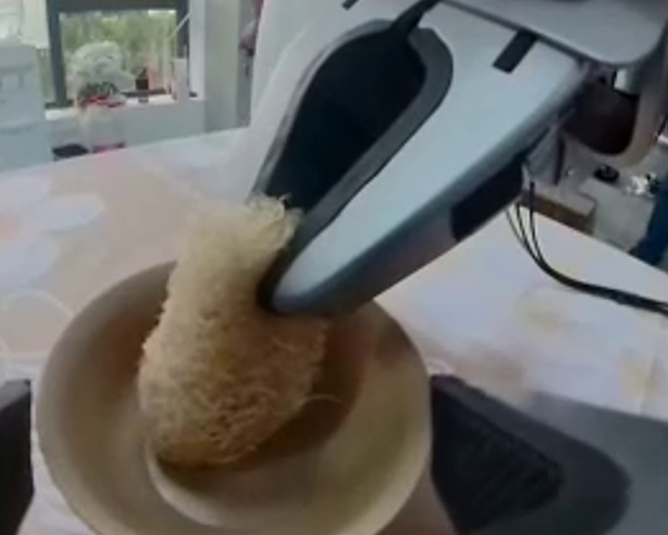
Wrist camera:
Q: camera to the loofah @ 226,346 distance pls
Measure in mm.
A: 123 mm.
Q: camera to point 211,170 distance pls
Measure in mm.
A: 352 mm.
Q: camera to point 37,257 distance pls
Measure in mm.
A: 201 mm.
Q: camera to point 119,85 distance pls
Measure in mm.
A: 1974 mm.
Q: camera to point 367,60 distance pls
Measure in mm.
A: 125 mm.
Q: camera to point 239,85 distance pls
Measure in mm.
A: 2157 mm.
